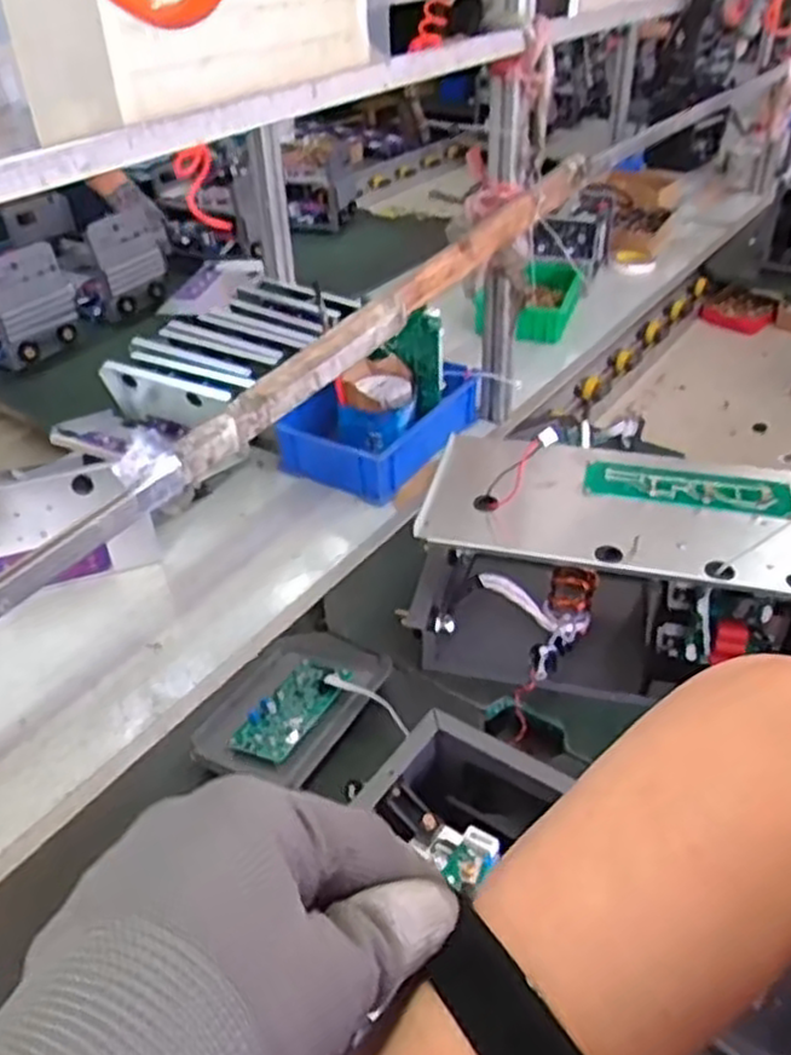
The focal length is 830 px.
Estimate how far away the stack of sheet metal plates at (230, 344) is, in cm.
138.2
